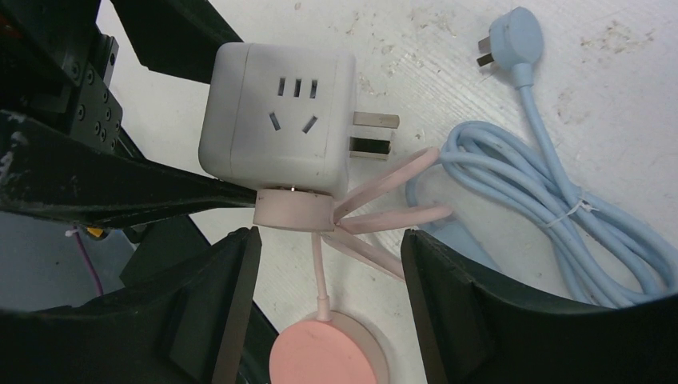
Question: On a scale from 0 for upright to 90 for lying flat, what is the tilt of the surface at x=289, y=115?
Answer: About 69 degrees

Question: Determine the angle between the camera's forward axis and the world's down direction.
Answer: About 24 degrees

